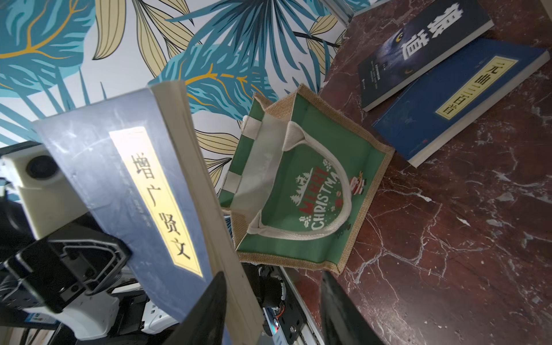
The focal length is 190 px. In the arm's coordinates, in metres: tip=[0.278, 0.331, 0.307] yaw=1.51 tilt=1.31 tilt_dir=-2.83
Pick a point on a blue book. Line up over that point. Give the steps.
Blue book: pixel (455, 92)
Where the gripper would land: (468, 311)
Offset right in the image ≈ 0.117 m (as if seen from straight overhead; perspective puts the point's pixel left of the landing spot)
Offset up in the image ≈ 0.262 m
Image right, in the arm's axes = (cos(yaw), sin(yaw)) = (cos(1.51), sin(1.51)) = (0.061, 0.998)
Image up, in the arm's axes = (-sin(yaw), cos(yaw)) = (-0.998, 0.061)
Move = offset right × image right + offset up × image up = 0.117 × (0.061, 0.998) + 0.262 × (-0.998, 0.061) = (-0.254, 0.133) m
Target = tip + move = (0.278, 0.331) + (-0.254, 0.133) = (0.024, 0.464) m
Length of the move = √((-0.254)² + 0.133²) = 0.287 m
Already lined up (within 0.02 m)? 0.287 ≥ 0.02, so no
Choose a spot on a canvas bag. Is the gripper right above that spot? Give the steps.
Canvas bag: pixel (309, 164)
Where the gripper would land: (468, 311)
Offset right in the image ≈ -0.075 m
Offset up in the image ≈ 0.181 m
Image right, in the arm's axes = (cos(yaw), sin(yaw)) = (cos(1.51), sin(1.51)) = (0.061, 0.998)
Image up, in the arm's axes = (-sin(yaw), cos(yaw)) = (-0.998, 0.061)
Move = offset right × image right + offset up × image up = -0.075 × (0.061, 0.998) + 0.181 × (-0.998, 0.061) = (-0.185, -0.064) m
Target = tip + move = (0.278, 0.331) + (-0.185, -0.064) = (0.093, 0.267) m
Length of the move = √((-0.185)² + (-0.064)²) = 0.196 m
Lined up (within 0.02 m)? 0.196 ≥ 0.02, so no
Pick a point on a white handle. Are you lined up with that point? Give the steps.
White handle: pixel (296, 135)
Where the gripper would land: (468, 311)
Offset right in the image ≈ -0.043 m
Offset up in the image ≈ 0.178 m
Image right, in the arm's axes = (cos(yaw), sin(yaw)) = (cos(1.51), sin(1.51)) = (0.061, 0.998)
Image up, in the arm's axes = (-sin(yaw), cos(yaw)) = (-0.998, 0.061)
Move = offset right × image right + offset up × image up = -0.043 × (0.061, 0.998) + 0.178 × (-0.998, 0.061) = (-0.180, -0.032) m
Target = tip + move = (0.278, 0.331) + (-0.180, -0.032) = (0.098, 0.299) m
Length of the move = √((-0.180)² + (-0.032)²) = 0.183 m
Lined up (within 0.02 m)? 0.183 ≥ 0.02, so no
